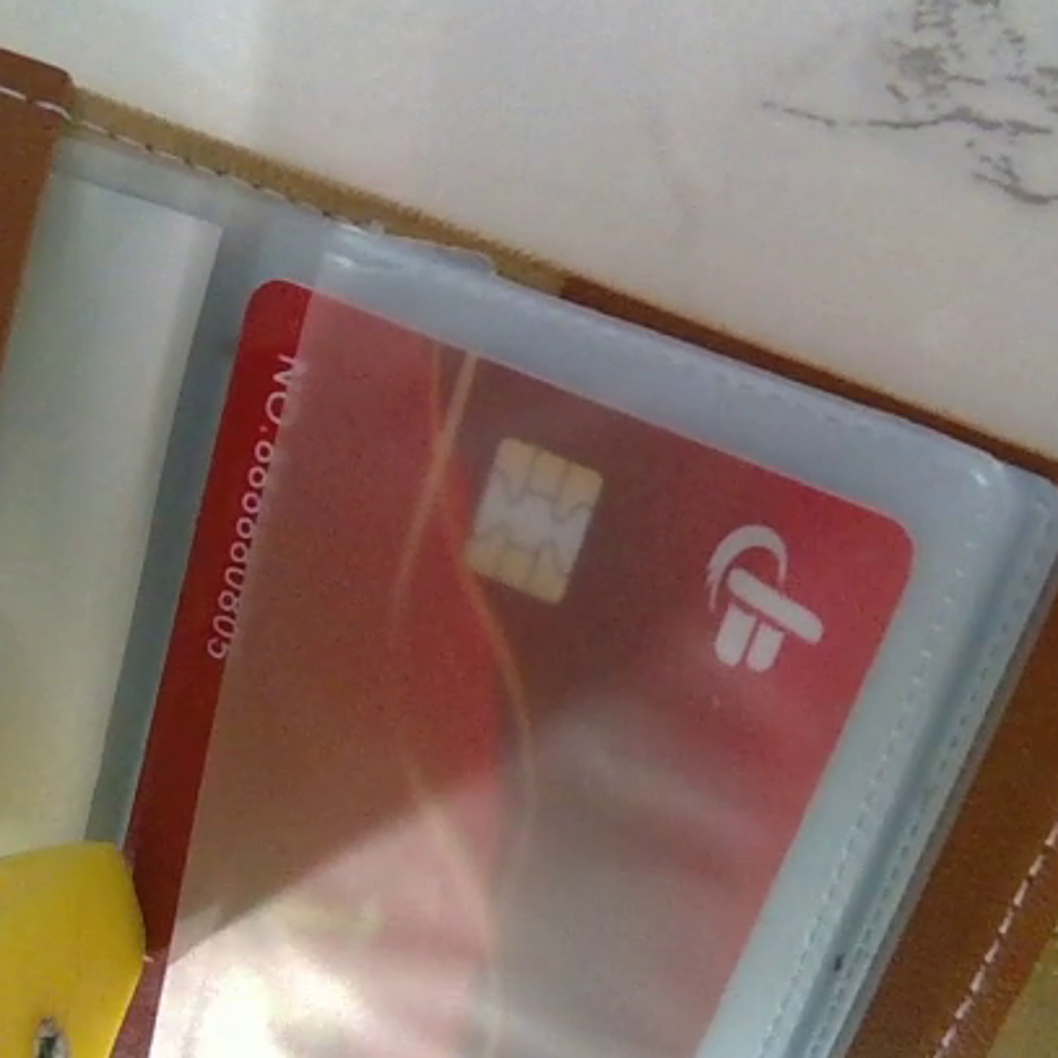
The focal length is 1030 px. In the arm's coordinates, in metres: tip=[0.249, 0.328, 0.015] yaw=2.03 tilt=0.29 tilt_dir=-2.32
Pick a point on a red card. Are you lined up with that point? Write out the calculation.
Red card: at (583, 679)
Where the gripper would land: (640, 899)
Gap right in the picture ~ -0.004 m
Gap up in the picture ~ 0.024 m
Picture right, in the arm's axes = (cos(yaw), sin(yaw)) = (cos(2.03), sin(2.03)) = (-0.443, 0.896)
Picture up, in the arm's axes = (-sin(yaw), cos(yaw)) = (-0.896, -0.443)
Move = gap right * picture right + gap up * picture up = -0.004 * (-0.443, 0.896) + 0.024 * (-0.896, -0.443) = (-0.020, -0.014) m
Target = tip + move = (0.249, 0.328) + (-0.020, -0.014) = (0.229, 0.314) m
Length of the move = sqrt((-0.020)**2 + (-0.014)**2) = 0.024 m
Lined up (within 0.02 m)? 0.024 >= 0.02, so no
